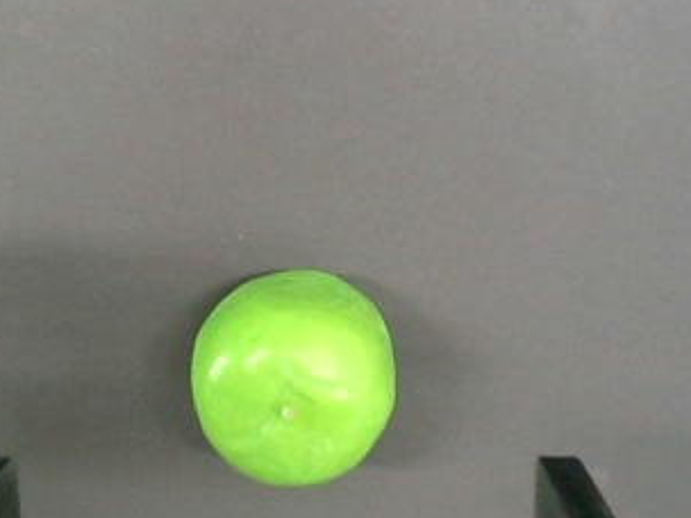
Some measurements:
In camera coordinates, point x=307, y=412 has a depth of 31.1 cm.
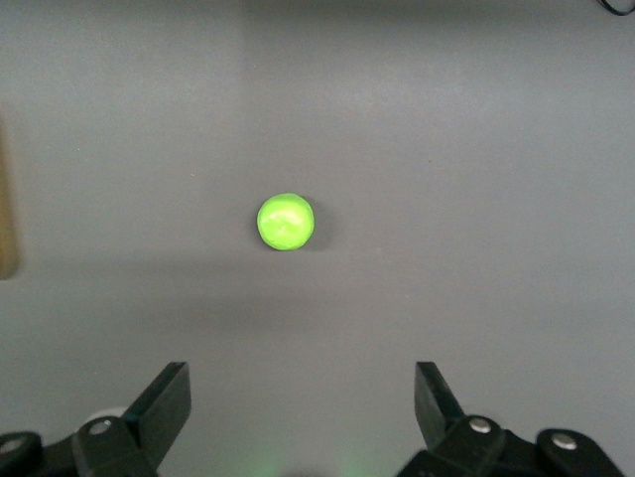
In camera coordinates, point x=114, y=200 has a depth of 56.3 cm.
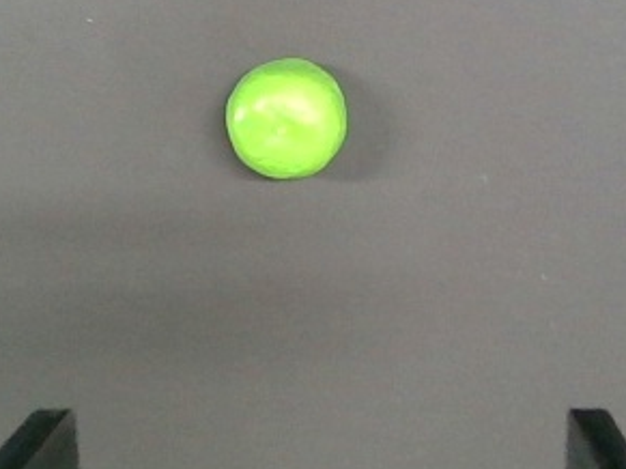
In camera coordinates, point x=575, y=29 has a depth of 54.6 cm.
